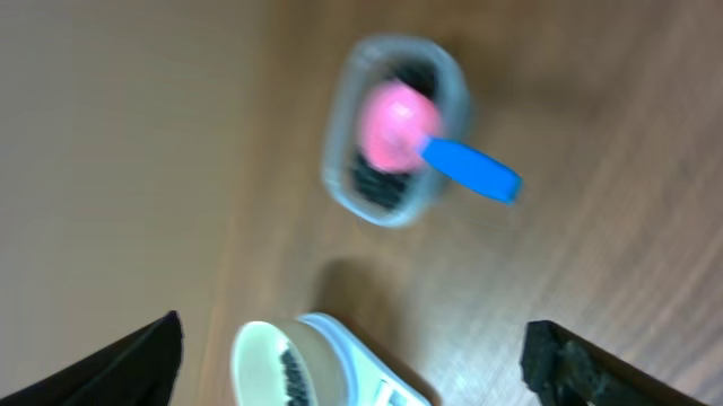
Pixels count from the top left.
(1) Identify whether the pink scoop at (400, 114) is left or right of the gripper in the image.
Solution: For the pink scoop at (400, 114), it's right.
(2) How far ahead, along the approach direction, is the pink scoop at (400, 114) from the gripper fingers?
Solution: That'd be 10.0 inches.
